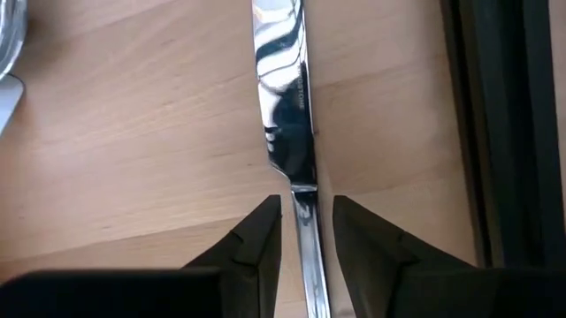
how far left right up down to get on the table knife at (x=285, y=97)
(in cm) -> left: 0.9, up: 3.8
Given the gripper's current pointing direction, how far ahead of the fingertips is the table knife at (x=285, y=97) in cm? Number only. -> 2.2
